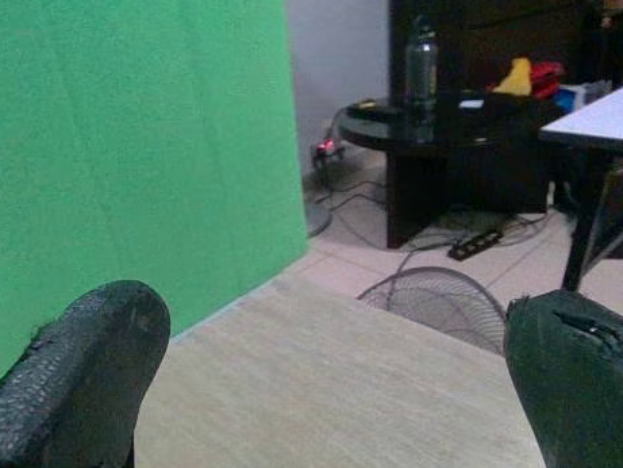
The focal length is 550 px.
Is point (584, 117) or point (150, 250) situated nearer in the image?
point (150, 250)

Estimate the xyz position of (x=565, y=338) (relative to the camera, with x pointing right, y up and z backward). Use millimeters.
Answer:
(37, -15, -81)

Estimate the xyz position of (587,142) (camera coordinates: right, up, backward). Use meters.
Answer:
(0.390, 0.128, -0.799)

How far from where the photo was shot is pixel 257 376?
0.373m

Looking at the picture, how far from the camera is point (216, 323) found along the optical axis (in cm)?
42.8

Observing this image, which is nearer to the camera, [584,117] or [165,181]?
[165,181]

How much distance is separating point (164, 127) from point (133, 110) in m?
0.028

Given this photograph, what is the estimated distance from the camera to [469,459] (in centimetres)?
29.9

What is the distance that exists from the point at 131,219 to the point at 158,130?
66mm

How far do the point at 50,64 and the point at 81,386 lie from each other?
0.304 m

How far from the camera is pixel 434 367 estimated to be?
367mm

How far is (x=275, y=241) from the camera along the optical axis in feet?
1.657

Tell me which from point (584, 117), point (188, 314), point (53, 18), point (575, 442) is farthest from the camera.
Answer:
point (584, 117)

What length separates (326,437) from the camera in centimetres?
32.1

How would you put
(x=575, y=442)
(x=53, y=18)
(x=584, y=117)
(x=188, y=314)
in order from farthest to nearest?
(x=584, y=117), (x=188, y=314), (x=53, y=18), (x=575, y=442)

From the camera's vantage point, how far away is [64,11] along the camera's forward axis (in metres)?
0.317

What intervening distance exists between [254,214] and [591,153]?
1.896 feet

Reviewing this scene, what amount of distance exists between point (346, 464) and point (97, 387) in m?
0.261

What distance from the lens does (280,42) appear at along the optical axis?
0.448 metres

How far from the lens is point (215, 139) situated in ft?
1.399

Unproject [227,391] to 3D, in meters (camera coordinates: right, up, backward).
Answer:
(-0.056, -0.106, -0.362)

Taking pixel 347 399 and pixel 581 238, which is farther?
pixel 581 238

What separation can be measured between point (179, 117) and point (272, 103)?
9.0 cm
